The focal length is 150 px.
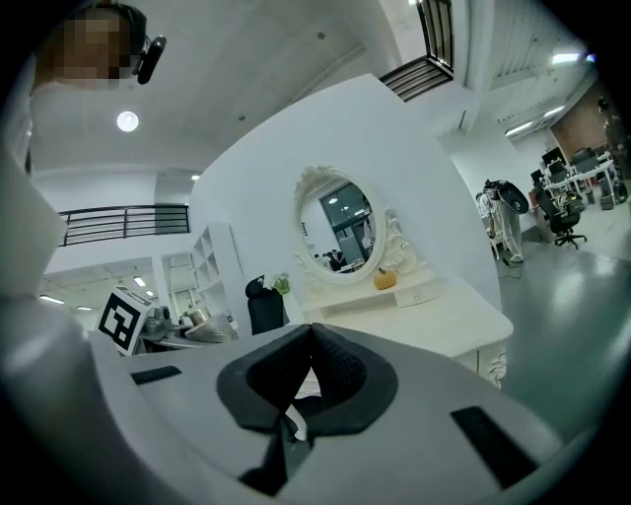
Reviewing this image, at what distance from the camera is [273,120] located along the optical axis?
107.4 centimetres

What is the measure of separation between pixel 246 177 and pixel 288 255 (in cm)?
95.2

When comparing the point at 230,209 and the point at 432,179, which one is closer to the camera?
the point at 432,179

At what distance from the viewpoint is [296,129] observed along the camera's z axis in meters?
0.937

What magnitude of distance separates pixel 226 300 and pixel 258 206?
0.983 m

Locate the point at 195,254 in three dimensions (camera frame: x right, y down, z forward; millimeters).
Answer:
(-1642, 67, 1730)

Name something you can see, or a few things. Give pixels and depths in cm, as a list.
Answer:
- white dressing table (434, 321): 36.5 cm

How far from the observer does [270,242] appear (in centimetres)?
118.4

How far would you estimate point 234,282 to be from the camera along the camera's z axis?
1406 millimetres

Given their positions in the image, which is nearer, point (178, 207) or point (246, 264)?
point (246, 264)

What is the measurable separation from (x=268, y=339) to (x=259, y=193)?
134.8 centimetres

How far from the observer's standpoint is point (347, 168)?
754mm

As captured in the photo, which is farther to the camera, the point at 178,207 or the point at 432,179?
the point at 178,207

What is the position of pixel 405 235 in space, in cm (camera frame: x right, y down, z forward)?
(41.9, -6.9, 62.5)

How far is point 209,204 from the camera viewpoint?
199.2 cm

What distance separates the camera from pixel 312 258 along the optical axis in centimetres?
90.2

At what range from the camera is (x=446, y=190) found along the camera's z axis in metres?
0.515

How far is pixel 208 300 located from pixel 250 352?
2181 mm
